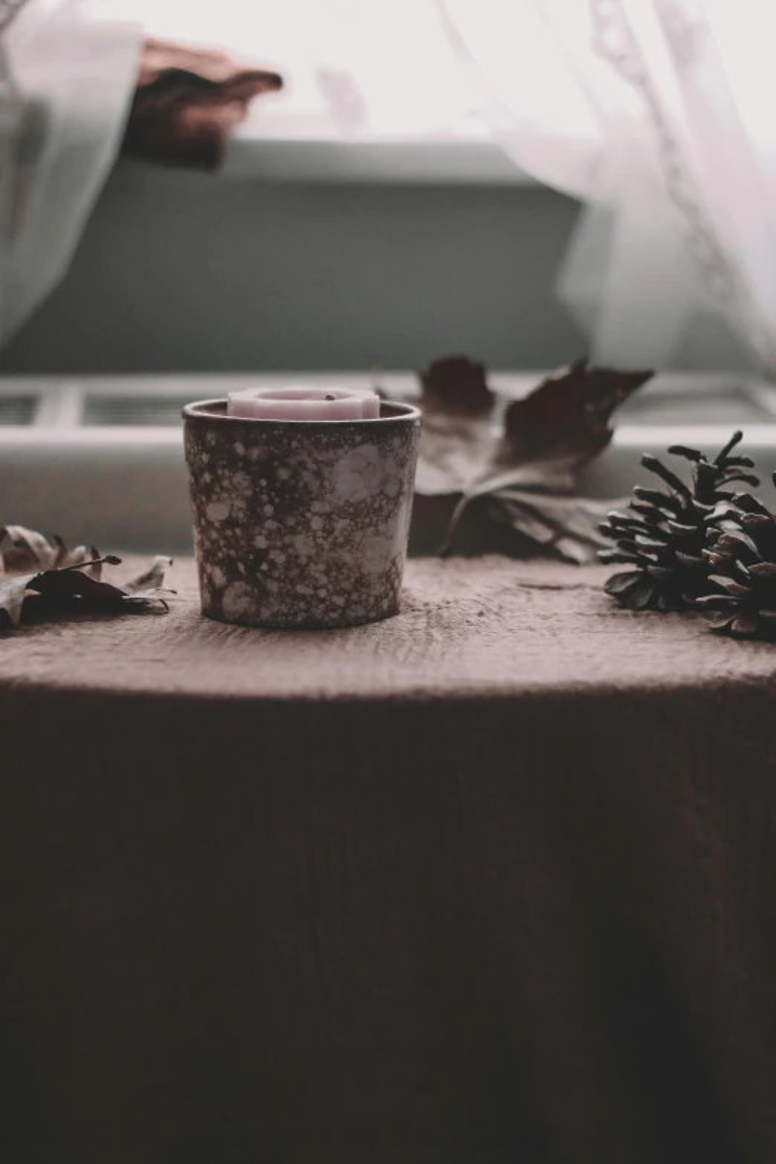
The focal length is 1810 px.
<question>Give the 3D distance separating the cup rim @ (220, 418) and the candle in cup @ (305, 405).</question>
<answer>0.03 m.</answer>
<question>In this picture, how far from the camera is pixel (525, 265)?
A: 0.50 m
B: 1.97 m
C: 0.99 m</question>
<answer>C</answer>
<question>From where this photo was taken, how far away is the speckled ceramic cup @ (299, 516)?
A: 1.15 m
B: 2.13 m
C: 0.33 m
D: 0.62 m</question>
<answer>D</answer>
